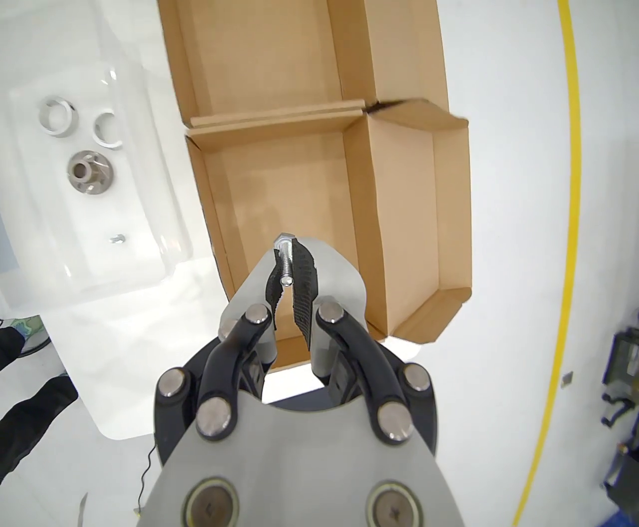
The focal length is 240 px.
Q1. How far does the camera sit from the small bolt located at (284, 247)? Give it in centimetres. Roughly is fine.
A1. 13 cm

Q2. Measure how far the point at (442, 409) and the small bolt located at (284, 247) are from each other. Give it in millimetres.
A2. 1880 mm

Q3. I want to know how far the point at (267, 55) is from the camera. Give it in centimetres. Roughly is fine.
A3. 32 cm

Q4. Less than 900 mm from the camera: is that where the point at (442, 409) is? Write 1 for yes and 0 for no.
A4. 0

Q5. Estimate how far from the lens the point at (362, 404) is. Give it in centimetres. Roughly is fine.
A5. 6 cm

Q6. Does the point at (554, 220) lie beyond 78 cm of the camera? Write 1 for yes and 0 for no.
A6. 1

